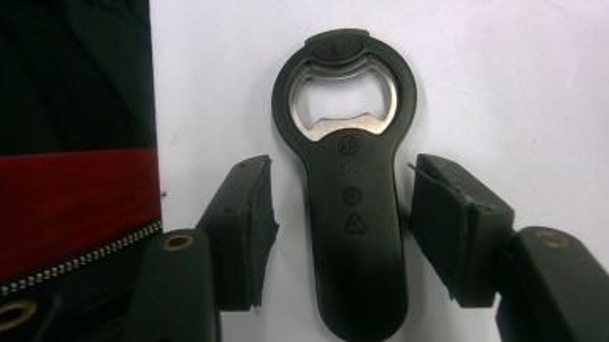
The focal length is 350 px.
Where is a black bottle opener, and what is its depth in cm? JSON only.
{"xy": [344, 148], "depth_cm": 10.2}
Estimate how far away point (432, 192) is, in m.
0.084
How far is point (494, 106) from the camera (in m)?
0.109
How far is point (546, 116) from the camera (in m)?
0.107
